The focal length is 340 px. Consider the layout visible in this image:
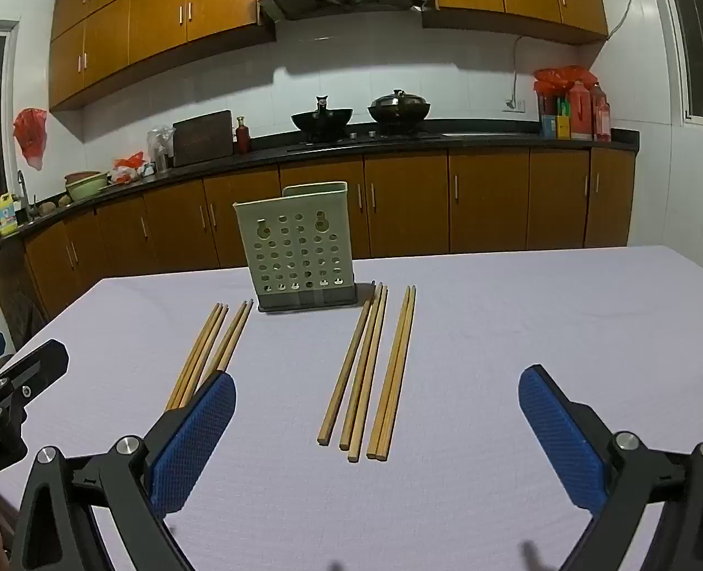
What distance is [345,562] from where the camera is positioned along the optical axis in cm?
15.0

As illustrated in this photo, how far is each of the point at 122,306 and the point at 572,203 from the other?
190.6cm

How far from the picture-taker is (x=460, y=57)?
168.0cm

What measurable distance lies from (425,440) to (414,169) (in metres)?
1.395

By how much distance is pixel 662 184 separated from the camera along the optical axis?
118.5cm

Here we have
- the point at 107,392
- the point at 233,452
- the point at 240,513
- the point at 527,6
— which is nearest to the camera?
the point at 240,513

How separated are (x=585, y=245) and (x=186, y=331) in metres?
1.959

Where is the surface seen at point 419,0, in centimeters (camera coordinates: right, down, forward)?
(35.0, -162.8, 141.2)

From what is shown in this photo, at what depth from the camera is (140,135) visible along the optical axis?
6.163 feet

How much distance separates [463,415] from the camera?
24.8 cm

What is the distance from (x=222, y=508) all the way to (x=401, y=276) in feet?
1.264

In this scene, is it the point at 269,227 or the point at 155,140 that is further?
the point at 155,140

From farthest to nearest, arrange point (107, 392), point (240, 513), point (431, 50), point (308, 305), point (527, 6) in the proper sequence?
point (431, 50) > point (527, 6) > point (308, 305) > point (107, 392) > point (240, 513)

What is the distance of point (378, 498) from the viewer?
7.53 inches

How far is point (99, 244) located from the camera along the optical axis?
1.602 meters

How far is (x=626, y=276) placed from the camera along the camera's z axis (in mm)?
406

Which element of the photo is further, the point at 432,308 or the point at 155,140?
the point at 155,140

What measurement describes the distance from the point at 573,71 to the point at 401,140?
4.436 feet

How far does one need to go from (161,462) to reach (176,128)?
2.314m

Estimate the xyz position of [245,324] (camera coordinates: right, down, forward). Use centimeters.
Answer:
(-13.4, 4.9, 41.4)

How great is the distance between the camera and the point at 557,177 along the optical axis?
4.708 ft

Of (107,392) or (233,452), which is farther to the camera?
(107,392)

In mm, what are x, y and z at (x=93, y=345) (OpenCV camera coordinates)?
(-379, 90, 387)
